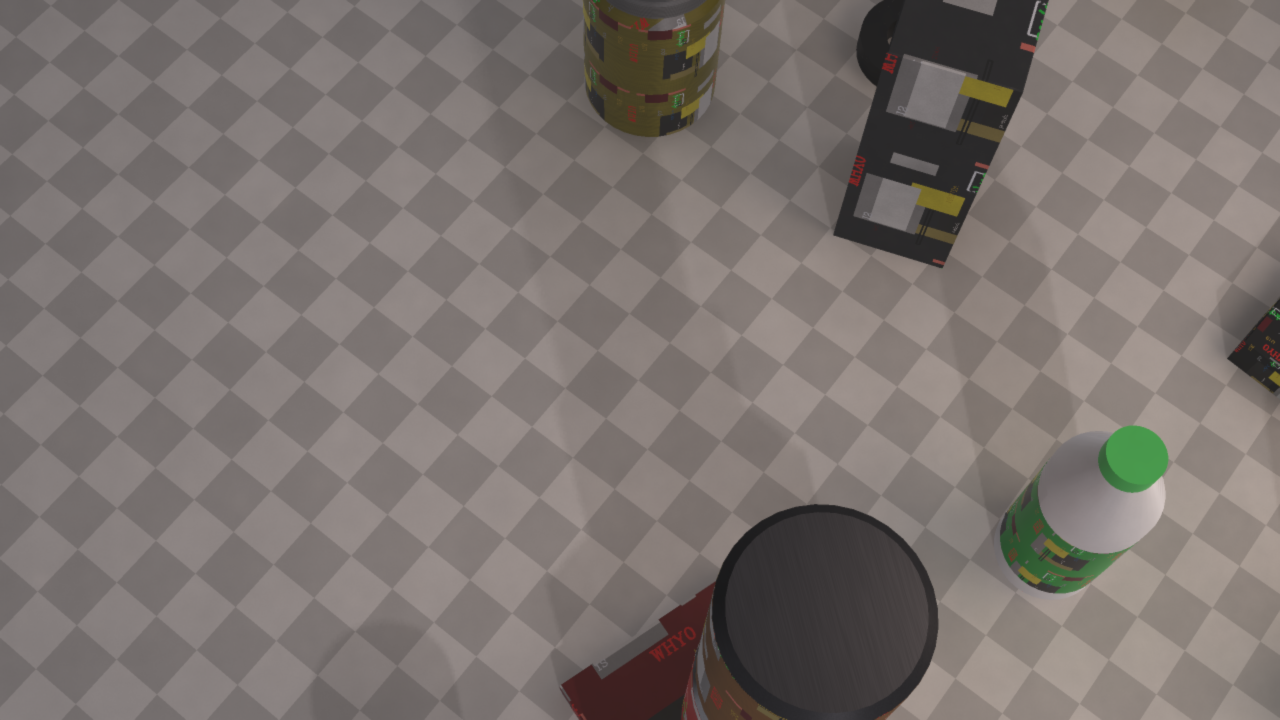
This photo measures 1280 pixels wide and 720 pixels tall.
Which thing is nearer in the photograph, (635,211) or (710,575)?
(710,575)

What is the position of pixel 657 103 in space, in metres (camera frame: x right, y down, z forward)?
(0.011, -0.158, 0.959)

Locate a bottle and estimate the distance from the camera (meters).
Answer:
(1082, 511), 0.778 meters

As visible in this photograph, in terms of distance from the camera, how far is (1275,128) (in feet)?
3.326

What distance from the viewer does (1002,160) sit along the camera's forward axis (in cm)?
100.1

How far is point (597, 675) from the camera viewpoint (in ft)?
2.805

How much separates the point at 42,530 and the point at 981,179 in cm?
56.9

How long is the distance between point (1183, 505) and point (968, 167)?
0.243 m

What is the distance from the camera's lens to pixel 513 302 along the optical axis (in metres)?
0.956

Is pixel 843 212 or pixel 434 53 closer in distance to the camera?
pixel 843 212

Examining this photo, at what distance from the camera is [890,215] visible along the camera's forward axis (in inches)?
36.70

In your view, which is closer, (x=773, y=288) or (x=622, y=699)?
(x=622, y=699)

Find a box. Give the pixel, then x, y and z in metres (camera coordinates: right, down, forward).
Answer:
(937, 122), at (0.158, -0.126, 0.829)

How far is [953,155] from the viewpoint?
2.797 ft

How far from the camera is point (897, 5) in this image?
1.022m

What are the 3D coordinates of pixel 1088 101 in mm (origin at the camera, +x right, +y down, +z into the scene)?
(293, -169, 1019)

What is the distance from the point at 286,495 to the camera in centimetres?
90.7

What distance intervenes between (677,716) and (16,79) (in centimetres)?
58.9

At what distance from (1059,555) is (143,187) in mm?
596
